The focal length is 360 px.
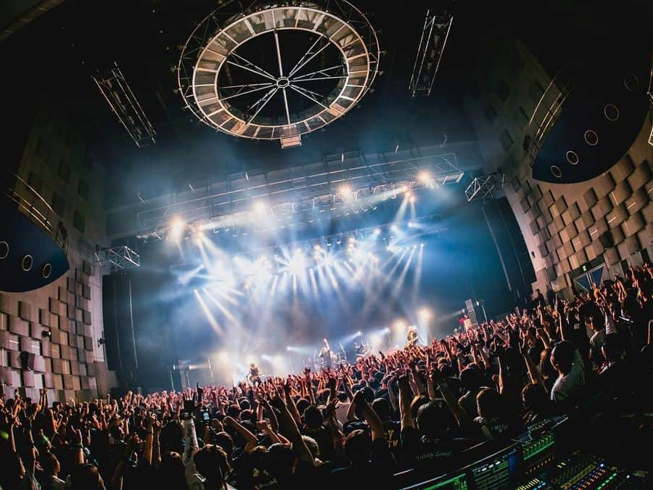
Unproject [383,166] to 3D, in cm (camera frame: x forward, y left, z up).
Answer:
(1540, -239, 334)

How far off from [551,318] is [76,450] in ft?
27.1

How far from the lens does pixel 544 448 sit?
106 inches

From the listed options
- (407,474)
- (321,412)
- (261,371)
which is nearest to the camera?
(407,474)

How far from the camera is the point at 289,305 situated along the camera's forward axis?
2207 cm

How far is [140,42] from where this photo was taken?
10999 mm

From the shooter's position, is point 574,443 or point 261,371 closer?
point 574,443

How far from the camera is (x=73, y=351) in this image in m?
12.3

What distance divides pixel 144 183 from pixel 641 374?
17382 millimetres

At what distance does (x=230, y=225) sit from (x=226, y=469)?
14121 millimetres

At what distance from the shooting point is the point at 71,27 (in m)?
9.90

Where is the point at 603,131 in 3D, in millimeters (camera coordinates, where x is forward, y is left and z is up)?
(10569, -7840, 3219)

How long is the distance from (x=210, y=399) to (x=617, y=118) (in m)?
13.6

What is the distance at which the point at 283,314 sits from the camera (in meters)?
22.0

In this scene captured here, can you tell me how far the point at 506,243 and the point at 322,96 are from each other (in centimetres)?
1056

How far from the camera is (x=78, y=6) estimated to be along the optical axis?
9460 millimetres

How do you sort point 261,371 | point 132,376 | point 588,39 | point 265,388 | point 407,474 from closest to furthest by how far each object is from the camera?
point 407,474, point 265,388, point 588,39, point 132,376, point 261,371

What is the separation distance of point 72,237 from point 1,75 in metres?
5.65

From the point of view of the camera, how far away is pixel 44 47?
10.4 m

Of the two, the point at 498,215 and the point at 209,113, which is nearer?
the point at 209,113

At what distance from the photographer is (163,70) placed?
12.2 metres

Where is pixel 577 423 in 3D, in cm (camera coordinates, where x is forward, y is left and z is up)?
(268, -180, -129)

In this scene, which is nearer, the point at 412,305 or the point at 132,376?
the point at 132,376
